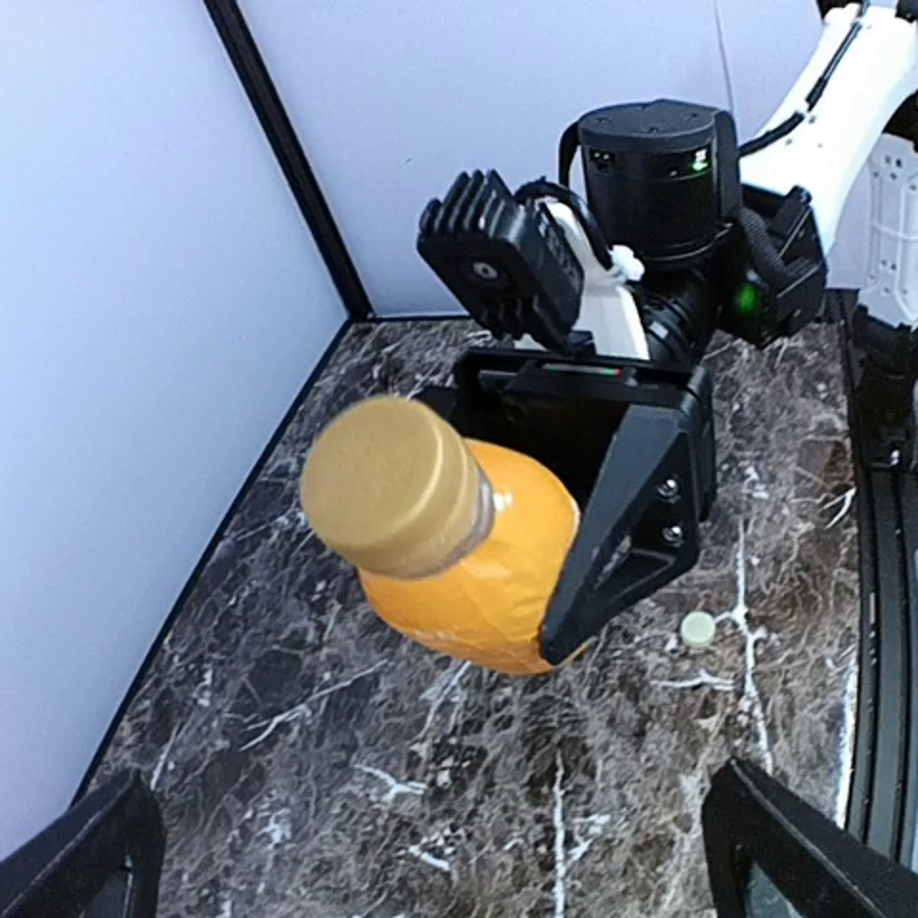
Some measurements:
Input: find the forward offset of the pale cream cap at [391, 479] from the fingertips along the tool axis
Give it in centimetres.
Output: 7.0 centimetres
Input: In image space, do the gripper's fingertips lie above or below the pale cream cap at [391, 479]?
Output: below
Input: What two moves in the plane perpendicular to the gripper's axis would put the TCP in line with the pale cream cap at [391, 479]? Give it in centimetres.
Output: left 0.9 centimetres and up 2.4 centimetres
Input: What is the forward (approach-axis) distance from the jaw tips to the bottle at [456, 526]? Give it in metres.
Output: 0.067 metres
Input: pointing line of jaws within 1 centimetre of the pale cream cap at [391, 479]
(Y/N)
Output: N
